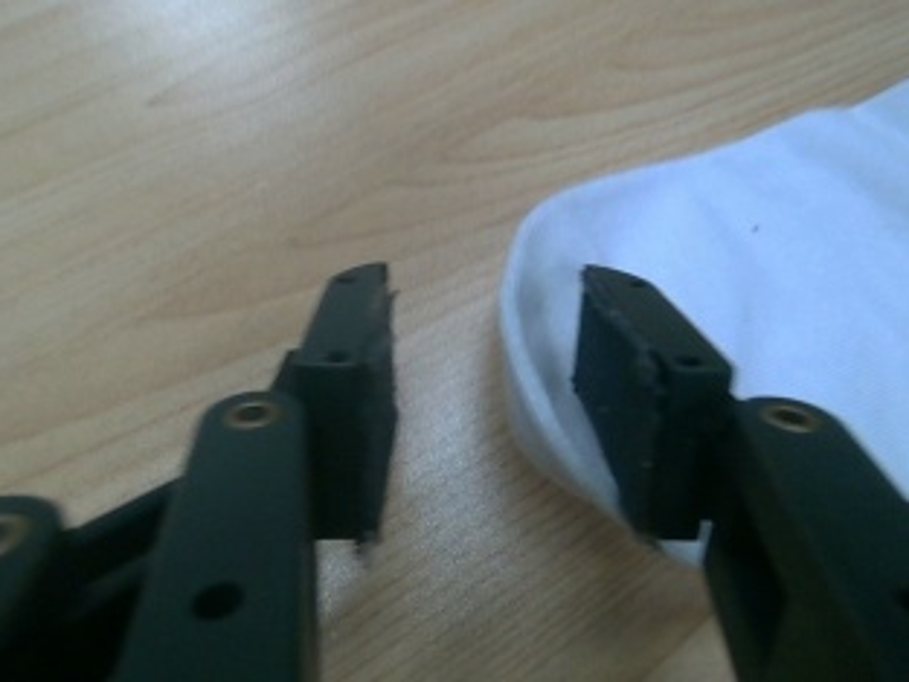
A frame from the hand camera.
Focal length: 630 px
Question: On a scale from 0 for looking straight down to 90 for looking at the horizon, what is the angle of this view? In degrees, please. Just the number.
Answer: 25

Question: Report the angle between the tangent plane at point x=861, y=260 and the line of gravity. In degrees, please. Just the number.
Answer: 88

